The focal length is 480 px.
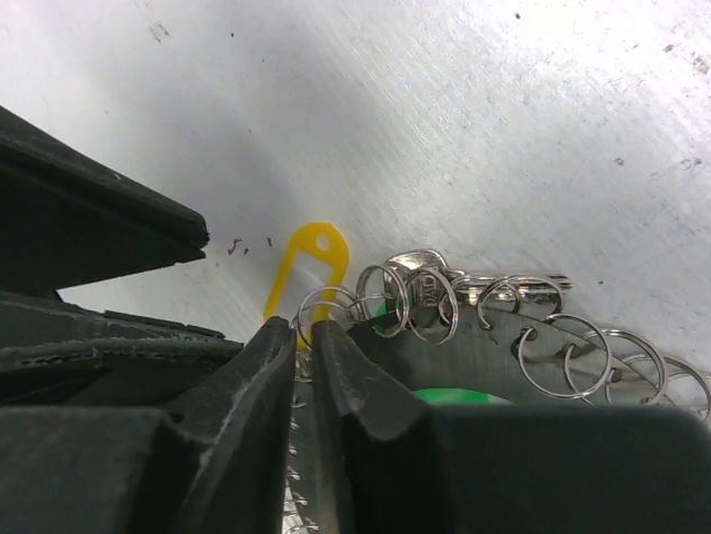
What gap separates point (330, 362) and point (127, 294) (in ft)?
0.471

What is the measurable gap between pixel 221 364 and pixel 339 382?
28mm

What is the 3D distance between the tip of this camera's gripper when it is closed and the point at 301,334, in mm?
27

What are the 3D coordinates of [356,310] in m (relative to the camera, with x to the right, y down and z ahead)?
(0.000, 0.015, 0.165)

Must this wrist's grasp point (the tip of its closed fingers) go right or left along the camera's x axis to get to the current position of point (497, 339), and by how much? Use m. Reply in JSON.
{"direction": "right", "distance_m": 0.059}

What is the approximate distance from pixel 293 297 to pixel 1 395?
0.109 metres

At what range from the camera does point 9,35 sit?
0.202 m

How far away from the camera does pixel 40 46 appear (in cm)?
19.6

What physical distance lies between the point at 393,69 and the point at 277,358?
0.090 m

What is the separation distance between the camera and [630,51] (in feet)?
0.393

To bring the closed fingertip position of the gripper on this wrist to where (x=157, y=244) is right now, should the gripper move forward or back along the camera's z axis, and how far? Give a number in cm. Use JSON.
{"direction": "back", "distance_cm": 1.8}

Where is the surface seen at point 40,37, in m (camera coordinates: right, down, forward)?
(-0.136, -0.099, 0.194)

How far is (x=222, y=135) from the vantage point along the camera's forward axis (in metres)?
0.170

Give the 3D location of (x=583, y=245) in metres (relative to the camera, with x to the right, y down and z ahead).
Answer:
(0.060, -0.006, 0.134)

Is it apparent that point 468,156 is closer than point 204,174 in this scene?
Yes

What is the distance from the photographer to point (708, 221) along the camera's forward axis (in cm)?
12.2

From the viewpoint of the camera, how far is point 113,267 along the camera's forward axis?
0.427ft

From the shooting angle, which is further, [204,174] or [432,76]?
[204,174]

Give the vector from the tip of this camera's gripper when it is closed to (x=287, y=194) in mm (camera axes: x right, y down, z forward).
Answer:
(-7, -43, 17)

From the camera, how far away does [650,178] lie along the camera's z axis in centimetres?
12.5

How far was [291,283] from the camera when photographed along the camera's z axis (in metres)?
0.174

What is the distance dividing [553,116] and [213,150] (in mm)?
112

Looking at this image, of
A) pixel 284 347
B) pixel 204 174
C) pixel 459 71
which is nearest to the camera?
pixel 284 347

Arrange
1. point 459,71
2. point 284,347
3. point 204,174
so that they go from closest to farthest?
point 284,347 → point 459,71 → point 204,174

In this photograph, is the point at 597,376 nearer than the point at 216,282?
Yes

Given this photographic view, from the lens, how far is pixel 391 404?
0.080 meters
